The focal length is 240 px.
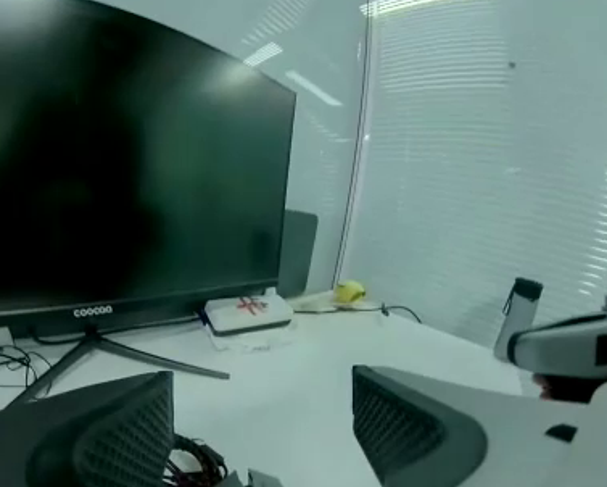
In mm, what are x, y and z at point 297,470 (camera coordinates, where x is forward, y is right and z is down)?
(198, 1, 238)

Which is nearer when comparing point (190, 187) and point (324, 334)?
point (190, 187)

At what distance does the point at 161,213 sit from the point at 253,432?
28.8 cm

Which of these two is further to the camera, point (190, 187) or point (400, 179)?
point (400, 179)

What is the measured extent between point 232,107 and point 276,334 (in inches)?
15.30

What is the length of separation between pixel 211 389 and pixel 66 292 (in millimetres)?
223

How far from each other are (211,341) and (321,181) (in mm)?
560

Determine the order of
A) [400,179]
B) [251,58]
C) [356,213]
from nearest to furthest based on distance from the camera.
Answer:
[251,58]
[400,179]
[356,213]

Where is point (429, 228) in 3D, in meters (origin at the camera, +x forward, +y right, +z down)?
(0.734, 0.393, -0.050)

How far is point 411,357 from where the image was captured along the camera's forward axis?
19.09 inches

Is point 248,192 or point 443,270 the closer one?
point 248,192

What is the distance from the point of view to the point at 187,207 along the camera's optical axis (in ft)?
0.955

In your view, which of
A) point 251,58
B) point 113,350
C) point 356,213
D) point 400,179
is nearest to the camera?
point 113,350

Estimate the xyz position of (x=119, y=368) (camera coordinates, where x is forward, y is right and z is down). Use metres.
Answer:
(0.261, -0.257, 0.179)

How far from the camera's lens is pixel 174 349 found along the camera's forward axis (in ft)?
1.124

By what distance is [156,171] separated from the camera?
251 millimetres

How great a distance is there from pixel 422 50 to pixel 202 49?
32.28 inches

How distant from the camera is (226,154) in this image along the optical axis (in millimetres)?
324

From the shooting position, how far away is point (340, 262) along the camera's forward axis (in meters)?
0.904

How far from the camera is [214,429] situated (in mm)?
225

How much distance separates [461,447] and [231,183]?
0.357 m

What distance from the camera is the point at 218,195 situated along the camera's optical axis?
32.5 cm

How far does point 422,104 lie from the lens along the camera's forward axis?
72.6 cm
